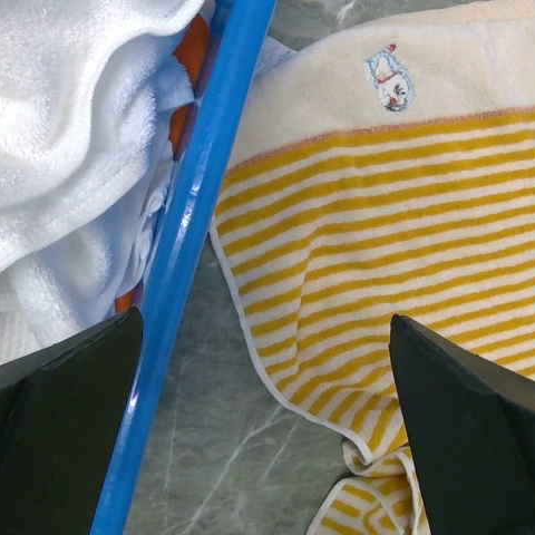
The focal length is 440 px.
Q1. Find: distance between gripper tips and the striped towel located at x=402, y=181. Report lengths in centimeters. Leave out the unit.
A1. 24.2

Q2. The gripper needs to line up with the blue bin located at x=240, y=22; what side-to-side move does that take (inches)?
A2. left 0.5

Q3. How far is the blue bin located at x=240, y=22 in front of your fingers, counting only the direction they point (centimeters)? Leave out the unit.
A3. 12.3

